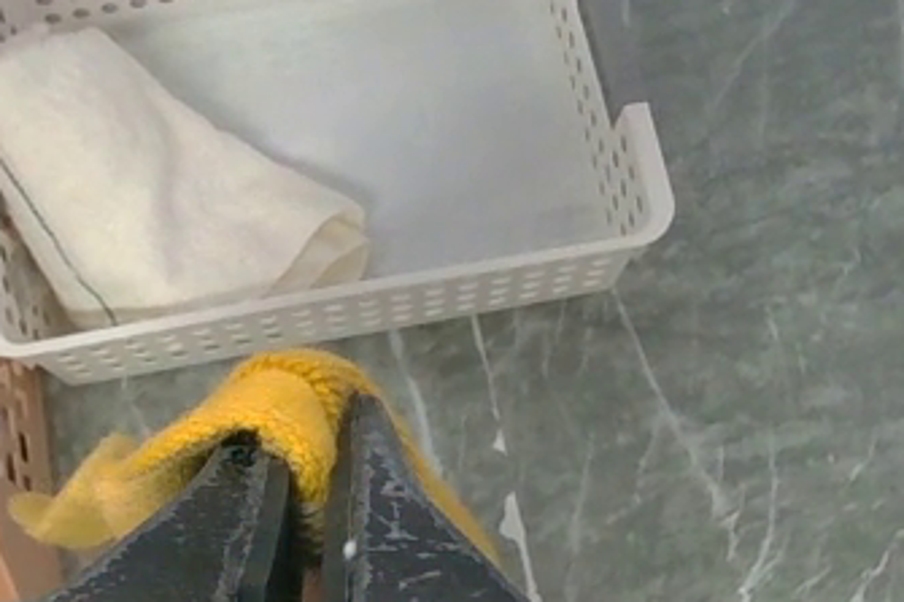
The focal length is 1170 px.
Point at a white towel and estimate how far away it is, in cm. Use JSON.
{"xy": [168, 225], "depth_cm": 51.2}
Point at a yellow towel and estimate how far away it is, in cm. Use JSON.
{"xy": [281, 398], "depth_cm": 13.2}
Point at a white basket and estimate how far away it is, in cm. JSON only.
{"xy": [344, 9], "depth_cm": 61.7}
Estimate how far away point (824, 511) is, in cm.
52.4
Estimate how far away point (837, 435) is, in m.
0.536
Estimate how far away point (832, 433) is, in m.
0.536
